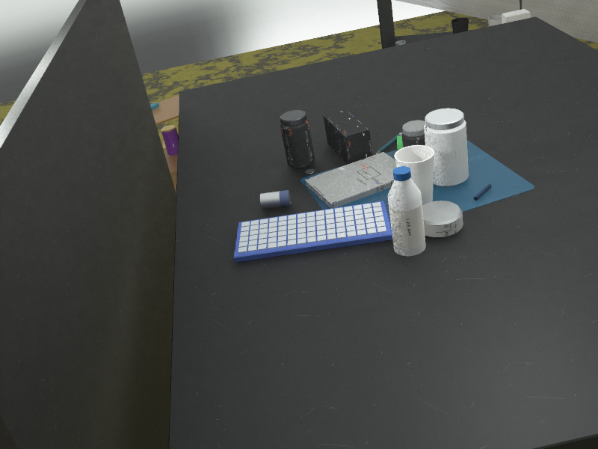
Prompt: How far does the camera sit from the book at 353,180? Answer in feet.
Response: 4.9 ft.

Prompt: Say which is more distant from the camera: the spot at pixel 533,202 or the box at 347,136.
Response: The box at 347,136.

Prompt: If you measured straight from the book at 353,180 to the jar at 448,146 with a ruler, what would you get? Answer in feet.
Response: 0.7 ft.

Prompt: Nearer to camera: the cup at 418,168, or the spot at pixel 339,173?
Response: The cup at 418,168.

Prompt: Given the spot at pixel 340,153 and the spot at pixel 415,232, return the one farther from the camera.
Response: The spot at pixel 340,153.

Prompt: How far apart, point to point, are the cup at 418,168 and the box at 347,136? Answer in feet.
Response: 0.9 ft.

